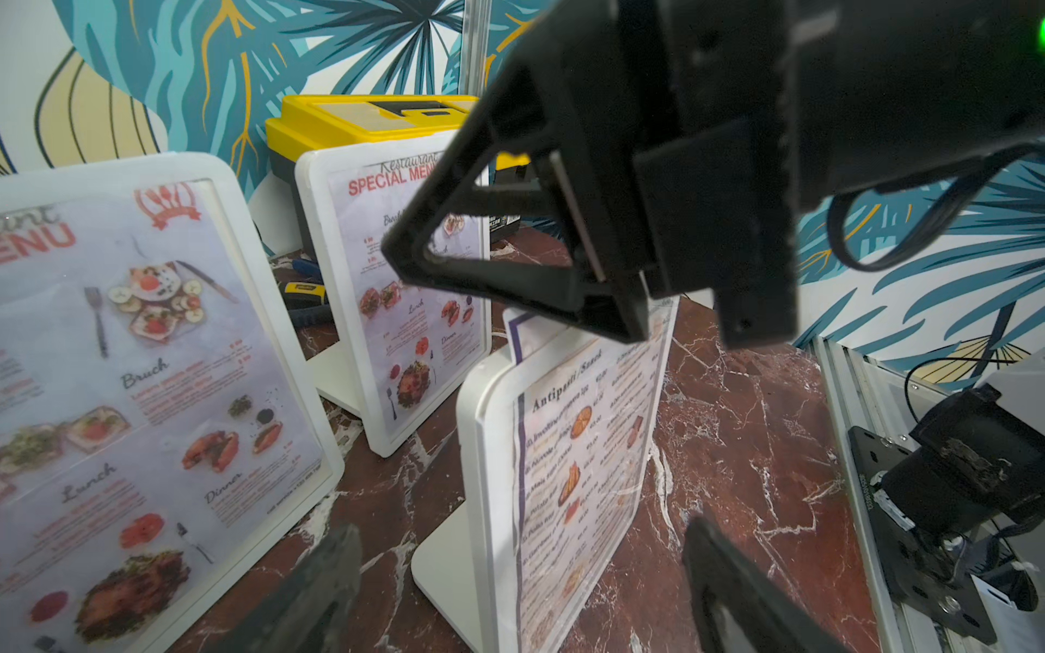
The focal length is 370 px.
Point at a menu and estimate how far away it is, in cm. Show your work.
Position in the image: (158, 438)
Endpoints: (161, 186), (161, 613)
Size in pixels = 613 - 186 = 427 px
True size ≈ 20.7 cm
Distance from the camera = focal length × true size / size in pixels = 370 × 20.7 / 427 = 17.9 cm
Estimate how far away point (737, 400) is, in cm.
45.8
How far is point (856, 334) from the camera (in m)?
0.598
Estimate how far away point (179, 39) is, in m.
0.355
